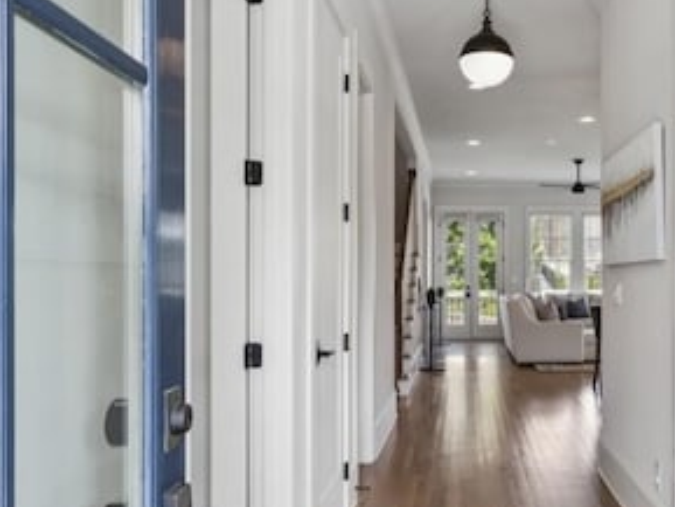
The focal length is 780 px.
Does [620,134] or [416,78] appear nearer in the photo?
[620,134]

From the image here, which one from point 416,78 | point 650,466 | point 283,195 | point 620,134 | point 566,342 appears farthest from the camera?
point 566,342

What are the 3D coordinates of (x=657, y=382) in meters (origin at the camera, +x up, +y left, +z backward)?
(-0.54, -1.34, -3.08)

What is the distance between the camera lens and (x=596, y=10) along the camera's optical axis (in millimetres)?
4532

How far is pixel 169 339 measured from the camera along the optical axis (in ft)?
3.78

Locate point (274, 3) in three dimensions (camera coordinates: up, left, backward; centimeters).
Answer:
(81, 19, -262)

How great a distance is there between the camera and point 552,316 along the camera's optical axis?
9.61 metres

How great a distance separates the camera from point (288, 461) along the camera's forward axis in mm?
2610

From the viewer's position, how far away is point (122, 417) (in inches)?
45.2

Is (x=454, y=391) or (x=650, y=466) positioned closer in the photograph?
(x=650, y=466)

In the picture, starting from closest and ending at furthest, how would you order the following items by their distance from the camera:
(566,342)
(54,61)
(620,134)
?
(54,61) → (620,134) → (566,342)

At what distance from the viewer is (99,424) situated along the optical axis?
113 cm

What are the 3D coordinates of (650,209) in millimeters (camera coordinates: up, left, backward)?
(188, -1319, -3104)

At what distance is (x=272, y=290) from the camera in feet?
8.53

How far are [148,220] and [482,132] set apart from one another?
7.93m

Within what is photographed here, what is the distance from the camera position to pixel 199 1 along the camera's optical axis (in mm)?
2694

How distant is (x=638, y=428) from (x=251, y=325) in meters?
1.95

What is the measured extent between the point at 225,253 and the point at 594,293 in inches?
431

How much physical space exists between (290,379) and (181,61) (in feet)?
5.16

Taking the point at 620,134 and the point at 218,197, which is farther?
the point at 620,134

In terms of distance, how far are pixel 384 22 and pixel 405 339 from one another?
348cm

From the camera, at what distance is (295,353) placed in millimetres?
2675

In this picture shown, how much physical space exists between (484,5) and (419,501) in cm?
293
